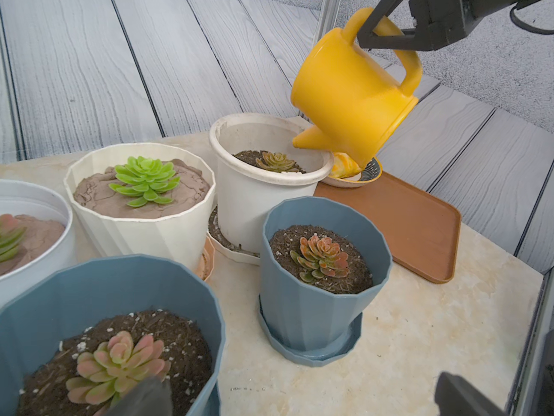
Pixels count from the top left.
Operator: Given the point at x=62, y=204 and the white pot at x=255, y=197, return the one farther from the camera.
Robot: white pot at x=255, y=197
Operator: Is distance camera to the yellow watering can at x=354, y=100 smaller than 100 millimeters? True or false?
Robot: False.
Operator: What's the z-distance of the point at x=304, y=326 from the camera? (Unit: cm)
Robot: 27.8
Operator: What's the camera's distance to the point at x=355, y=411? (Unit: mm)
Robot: 290
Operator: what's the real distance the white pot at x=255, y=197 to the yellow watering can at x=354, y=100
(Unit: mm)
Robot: 153
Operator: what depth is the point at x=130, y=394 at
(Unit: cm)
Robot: 7.9
